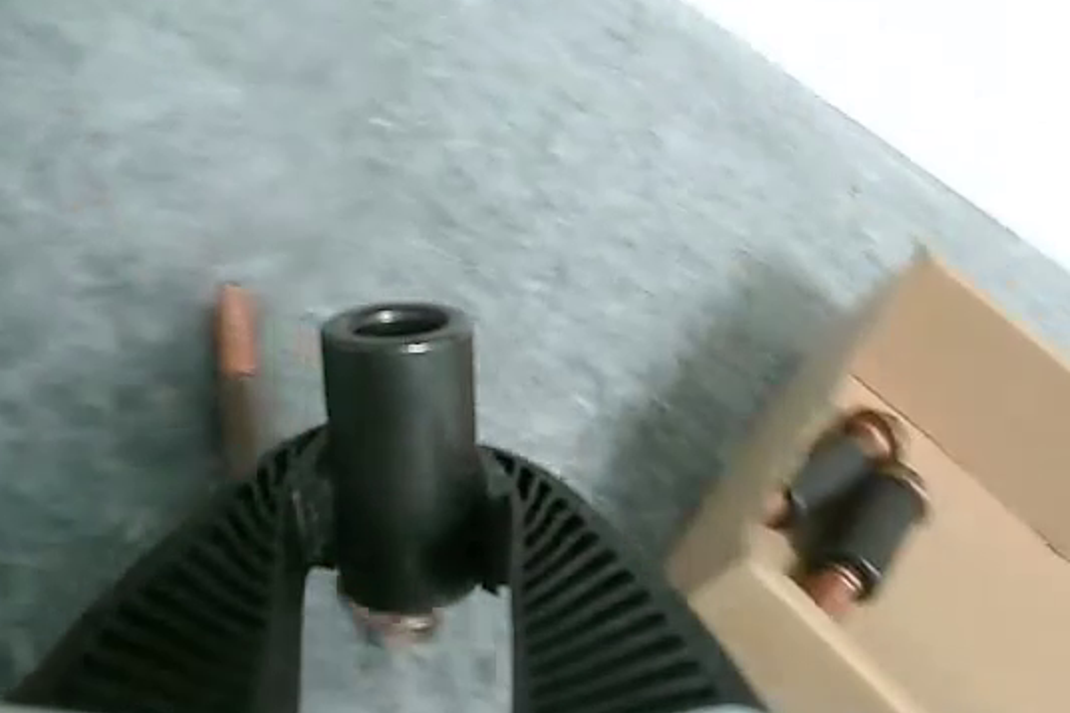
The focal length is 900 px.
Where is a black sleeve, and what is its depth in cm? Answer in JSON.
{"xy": [397, 387], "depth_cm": 11.0}
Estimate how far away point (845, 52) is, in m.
0.42
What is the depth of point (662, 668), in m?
0.09
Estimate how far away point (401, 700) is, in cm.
18.0
